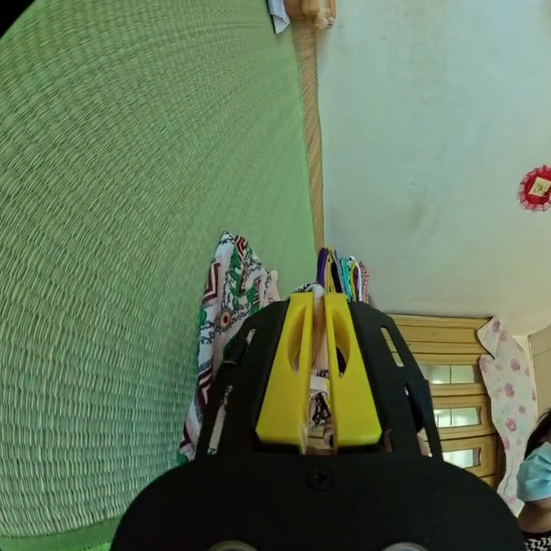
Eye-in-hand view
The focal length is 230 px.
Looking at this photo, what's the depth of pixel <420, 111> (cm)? 75.9
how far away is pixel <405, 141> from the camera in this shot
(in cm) 89.4
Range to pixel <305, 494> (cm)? 3.9
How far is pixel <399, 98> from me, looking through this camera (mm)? 739
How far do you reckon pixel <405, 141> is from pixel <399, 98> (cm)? 21.7
